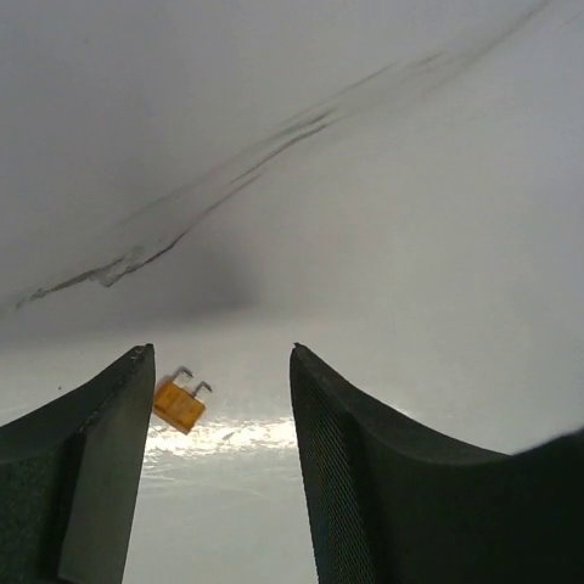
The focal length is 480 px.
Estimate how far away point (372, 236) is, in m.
0.171
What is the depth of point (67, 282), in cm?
15.9
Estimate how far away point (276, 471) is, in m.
0.188
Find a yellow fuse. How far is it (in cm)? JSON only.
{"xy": [177, 404], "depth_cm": 17.3}
